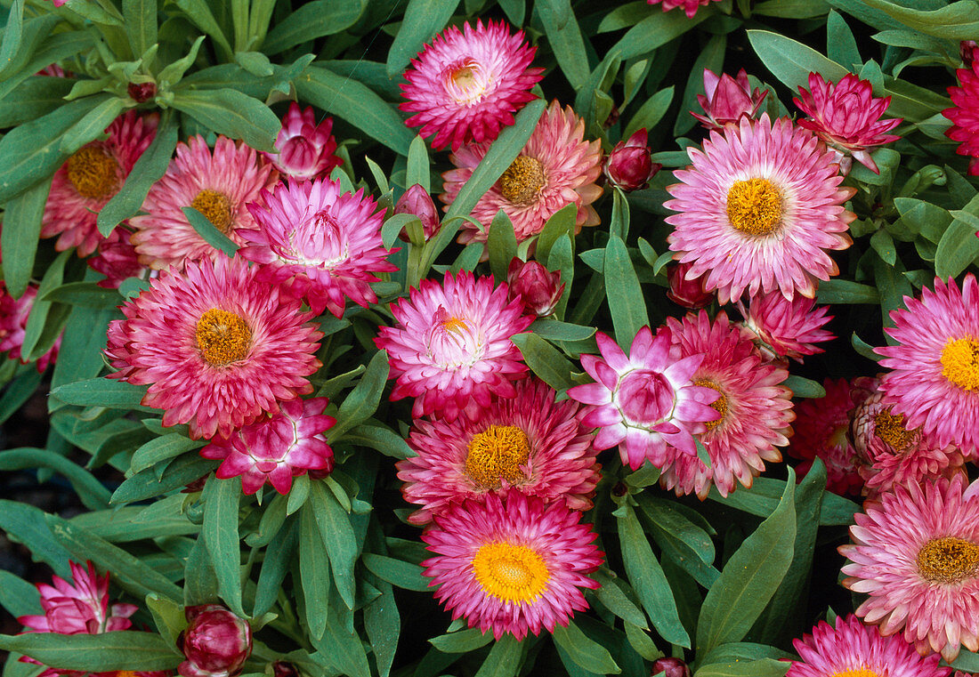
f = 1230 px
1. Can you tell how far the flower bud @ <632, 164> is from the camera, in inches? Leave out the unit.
15.0
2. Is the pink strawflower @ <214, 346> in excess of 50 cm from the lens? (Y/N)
N
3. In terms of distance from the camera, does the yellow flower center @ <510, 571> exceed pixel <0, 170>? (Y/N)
N
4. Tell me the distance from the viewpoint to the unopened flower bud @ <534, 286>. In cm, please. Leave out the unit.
35.2
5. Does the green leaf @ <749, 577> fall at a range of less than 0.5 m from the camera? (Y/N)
Y
